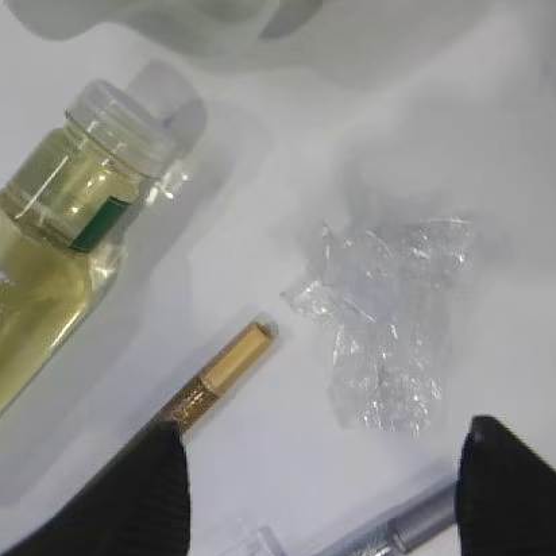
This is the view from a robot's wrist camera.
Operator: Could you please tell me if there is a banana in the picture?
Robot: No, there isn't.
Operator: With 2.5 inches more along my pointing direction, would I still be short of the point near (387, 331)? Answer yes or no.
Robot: Yes
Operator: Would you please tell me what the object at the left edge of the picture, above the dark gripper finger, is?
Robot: It is a clear bottle holding a yellowish liquid.
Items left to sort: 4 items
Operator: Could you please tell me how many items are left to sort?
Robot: There are 4 items left to sort.
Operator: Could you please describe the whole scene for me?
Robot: Several objects lie on a white surface, including a clear bottle of yellowish liquid, a crumpled piece of clear plastic and a slim stick-like object with a gold-coloured end. Part of a grey, pen-like object shows near the bottom, and something pale and greenish is partly visible at the top. Two dark gripper fingers reach in from the lower corners.
